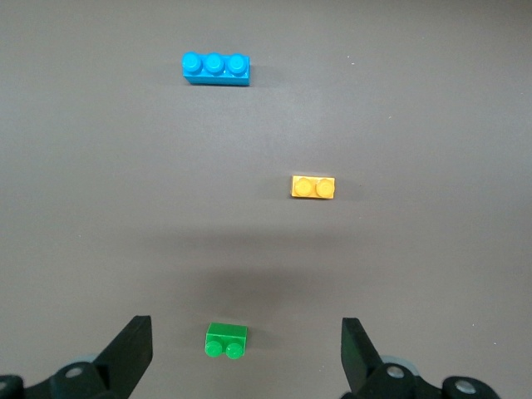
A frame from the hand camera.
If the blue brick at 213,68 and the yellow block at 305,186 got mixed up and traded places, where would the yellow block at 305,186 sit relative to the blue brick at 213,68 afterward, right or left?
Left.

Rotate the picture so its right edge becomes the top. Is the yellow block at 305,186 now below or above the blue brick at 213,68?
Above.

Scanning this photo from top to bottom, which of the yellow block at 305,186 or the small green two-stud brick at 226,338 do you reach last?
The small green two-stud brick.

